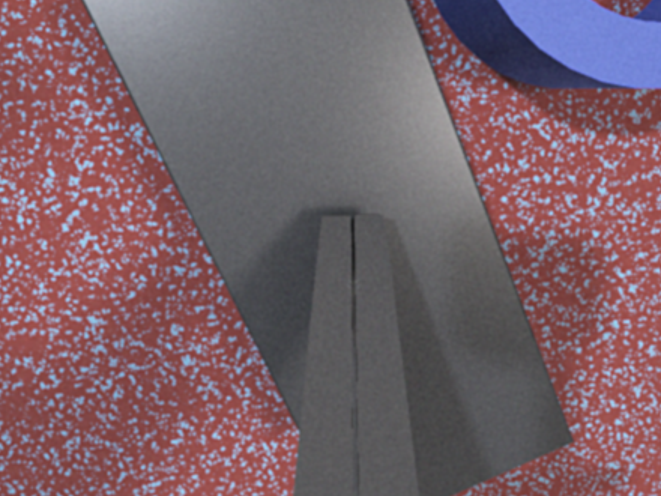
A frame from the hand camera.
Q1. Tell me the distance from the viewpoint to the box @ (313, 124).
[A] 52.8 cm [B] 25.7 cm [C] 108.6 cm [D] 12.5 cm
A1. [D] 12.5 cm

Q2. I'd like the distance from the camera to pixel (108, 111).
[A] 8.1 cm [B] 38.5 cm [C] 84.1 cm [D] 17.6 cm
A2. [D] 17.6 cm

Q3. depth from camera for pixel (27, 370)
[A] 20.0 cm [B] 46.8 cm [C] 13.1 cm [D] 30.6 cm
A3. [A] 20.0 cm

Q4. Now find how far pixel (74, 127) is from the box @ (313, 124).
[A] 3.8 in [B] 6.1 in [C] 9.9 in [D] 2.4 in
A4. [A] 3.8 in

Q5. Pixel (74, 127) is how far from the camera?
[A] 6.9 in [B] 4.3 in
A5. [A] 6.9 in

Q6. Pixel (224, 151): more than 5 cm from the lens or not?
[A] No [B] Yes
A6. [B] Yes

